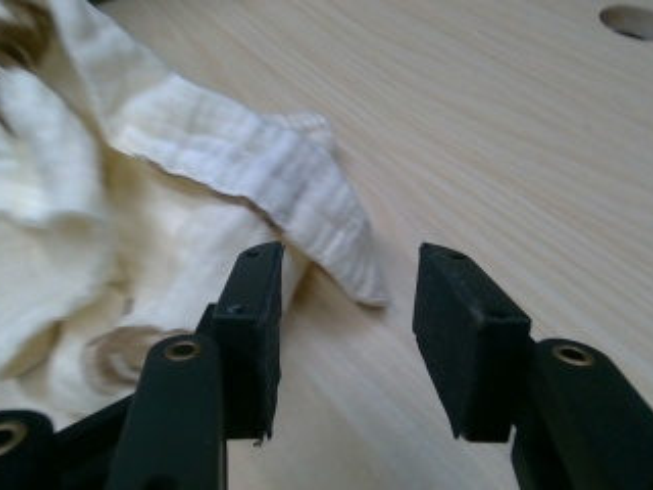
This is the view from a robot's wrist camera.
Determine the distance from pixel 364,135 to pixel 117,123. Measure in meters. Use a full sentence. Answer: Pixel 364,135 and pixel 117,123 are 0.126 m apart.
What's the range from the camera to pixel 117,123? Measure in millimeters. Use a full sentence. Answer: In camera coordinates, pixel 117,123 has a depth of 140 mm.
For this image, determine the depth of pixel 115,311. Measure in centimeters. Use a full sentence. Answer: Pixel 115,311 lies at roughly 14.1 cm from the camera.
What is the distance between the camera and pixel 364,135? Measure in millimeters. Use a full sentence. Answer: From where the picture was taken, pixel 364,135 is about 229 mm away.
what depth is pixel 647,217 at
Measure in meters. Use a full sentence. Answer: The distance from the camera to pixel 647,217 is 0.203 m.
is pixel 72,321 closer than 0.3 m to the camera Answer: Yes.
